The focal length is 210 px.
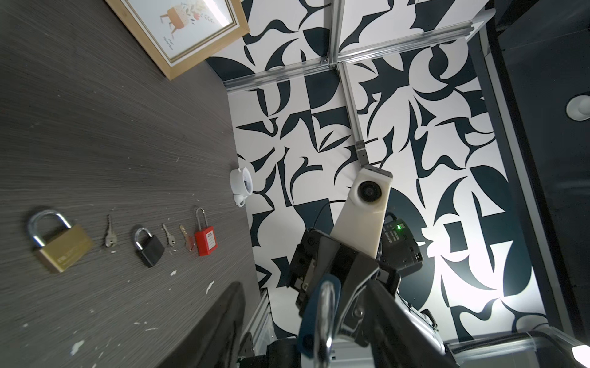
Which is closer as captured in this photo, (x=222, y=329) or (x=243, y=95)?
(x=222, y=329)

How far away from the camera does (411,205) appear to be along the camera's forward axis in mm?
739

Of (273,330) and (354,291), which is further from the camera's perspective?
(273,330)

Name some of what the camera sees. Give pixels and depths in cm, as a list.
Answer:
- grey-grained table (95,127): 25.2 cm

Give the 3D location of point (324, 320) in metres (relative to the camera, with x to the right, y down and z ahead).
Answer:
(0.010, 0.064, 0.098)

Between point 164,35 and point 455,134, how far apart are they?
35.03 inches

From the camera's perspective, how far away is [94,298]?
0.714 ft

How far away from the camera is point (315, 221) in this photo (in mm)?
761

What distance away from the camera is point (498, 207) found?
0.72m

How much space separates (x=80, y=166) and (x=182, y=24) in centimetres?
28.3

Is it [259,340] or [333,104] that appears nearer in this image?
[259,340]

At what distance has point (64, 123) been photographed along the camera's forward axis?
22.1 cm

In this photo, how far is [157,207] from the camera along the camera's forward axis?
0.32m

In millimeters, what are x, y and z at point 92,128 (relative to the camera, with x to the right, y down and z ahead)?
(-253, -54, 248)

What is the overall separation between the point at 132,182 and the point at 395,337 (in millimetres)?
350

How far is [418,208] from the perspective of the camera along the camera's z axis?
29.00 inches

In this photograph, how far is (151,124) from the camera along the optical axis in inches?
13.68

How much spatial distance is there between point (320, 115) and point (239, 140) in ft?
1.08
